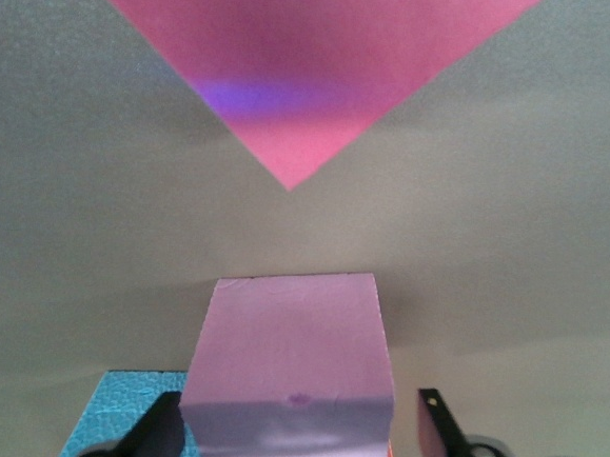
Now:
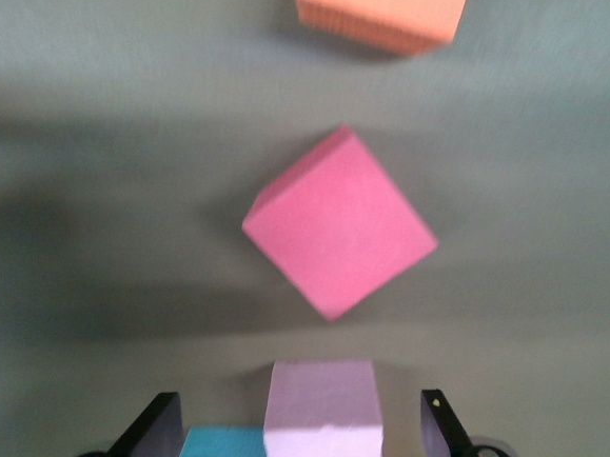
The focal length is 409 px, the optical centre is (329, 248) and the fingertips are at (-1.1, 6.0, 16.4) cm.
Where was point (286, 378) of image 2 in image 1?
[233, 301]
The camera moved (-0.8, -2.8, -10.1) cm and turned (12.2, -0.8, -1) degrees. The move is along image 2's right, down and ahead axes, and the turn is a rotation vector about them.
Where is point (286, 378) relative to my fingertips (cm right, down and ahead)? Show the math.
Match in image 1: (233, 301)
Lens distortion: small
Without the rotation = (233, 301) rotated by (-12.2, 0.8, 1) degrees = (232, 391)
Parallax in x = 232 - 286 = -54 px
Pixels from centre = 232 - 329 = -97 px
Depth = (focal length * move right - pixels from centre * move ahead) / parallax = (409 * (-0.8) - (-97) * (-10.1)) / (-54) = (-327.2 - 979.7) / (-54) = -1306.9 / (-54) = 24.2 cm
Right of the camera = (x - centre x) * depth / focal length = (286 - 329) * 24.2 / 409 = -2.5 cm
Down from the camera = (y - centre y) * depth / focal length = (378 - 248) * 24.2 / 409 = 7.7 cm
From the fingertips = (right, down, depth) - fingertips = (-2.5, 7.7, 24.2) - (-1.1, 6.0, 16.4) = (-1.4, 1.7, 7.8) cm
Between the fingers? no
